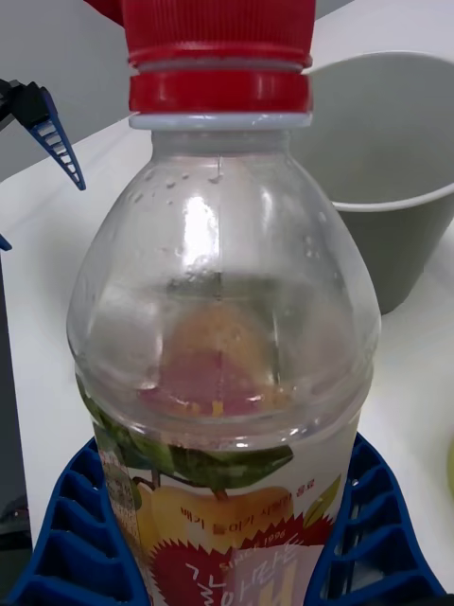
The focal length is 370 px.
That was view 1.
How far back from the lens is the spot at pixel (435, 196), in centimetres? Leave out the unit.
25.7
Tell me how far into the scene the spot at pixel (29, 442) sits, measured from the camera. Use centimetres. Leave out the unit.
47.8
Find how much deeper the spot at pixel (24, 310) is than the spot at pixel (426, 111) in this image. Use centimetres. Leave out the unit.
22.7
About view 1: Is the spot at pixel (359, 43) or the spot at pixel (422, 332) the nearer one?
spot at pixel (422, 332)
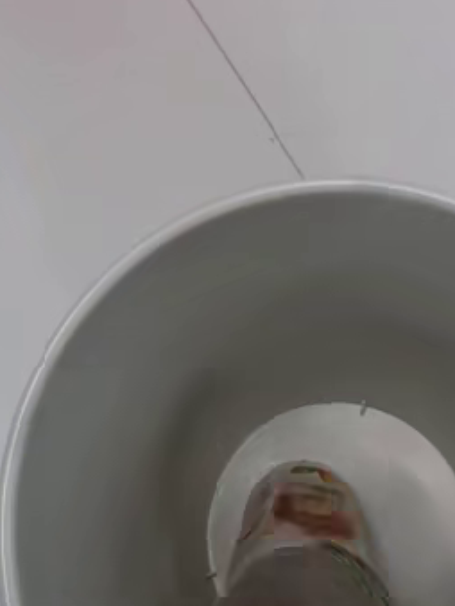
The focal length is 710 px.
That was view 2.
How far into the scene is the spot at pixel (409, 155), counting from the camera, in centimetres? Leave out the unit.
49.9
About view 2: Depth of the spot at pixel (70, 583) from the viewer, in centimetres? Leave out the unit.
24.6
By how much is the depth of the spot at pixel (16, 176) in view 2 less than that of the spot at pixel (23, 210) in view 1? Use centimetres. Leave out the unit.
18.2
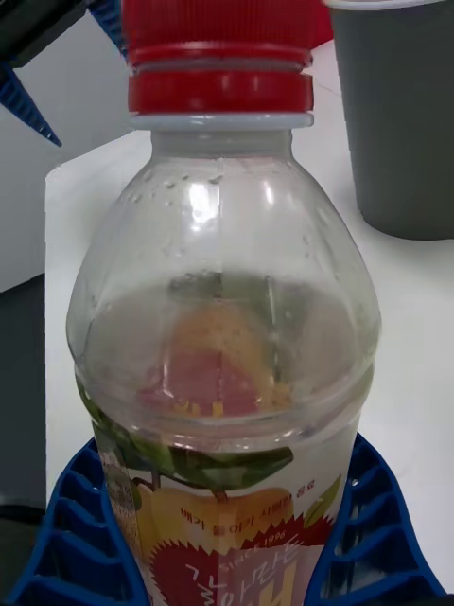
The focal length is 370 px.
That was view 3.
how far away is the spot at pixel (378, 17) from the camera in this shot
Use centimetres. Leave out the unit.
25.9
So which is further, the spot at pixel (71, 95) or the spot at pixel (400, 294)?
spot at pixel (71, 95)
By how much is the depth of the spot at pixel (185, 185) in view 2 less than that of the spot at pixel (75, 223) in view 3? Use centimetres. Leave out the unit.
10.8
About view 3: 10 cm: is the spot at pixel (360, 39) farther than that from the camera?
yes
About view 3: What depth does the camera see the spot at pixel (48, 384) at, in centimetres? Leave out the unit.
41.3
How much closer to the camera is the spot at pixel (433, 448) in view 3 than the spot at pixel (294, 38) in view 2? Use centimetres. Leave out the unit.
28.1
